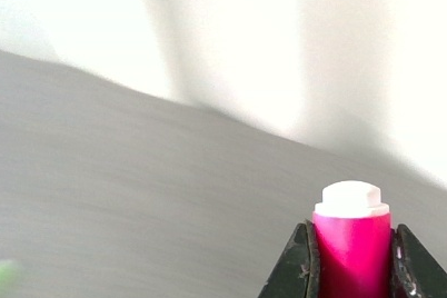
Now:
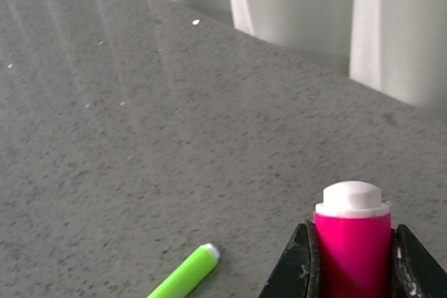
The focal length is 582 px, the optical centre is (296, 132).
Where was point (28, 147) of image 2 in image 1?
out of view
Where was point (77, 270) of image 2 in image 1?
out of view
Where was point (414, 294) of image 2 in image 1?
on the gripper
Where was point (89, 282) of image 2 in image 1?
out of view
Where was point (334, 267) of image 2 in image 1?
on the gripper
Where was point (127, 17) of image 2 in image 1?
out of view
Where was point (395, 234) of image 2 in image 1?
on the gripper
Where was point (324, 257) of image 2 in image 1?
on the gripper
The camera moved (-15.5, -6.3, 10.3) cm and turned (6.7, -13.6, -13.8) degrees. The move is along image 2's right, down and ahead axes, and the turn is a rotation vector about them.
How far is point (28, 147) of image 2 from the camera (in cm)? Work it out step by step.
In image 1: out of view, so can't triangulate
Estimated depth ≈ 43.9 cm
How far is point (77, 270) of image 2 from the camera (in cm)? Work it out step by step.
In image 1: out of view, so can't triangulate
Estimated depth ≈ 33.9 cm
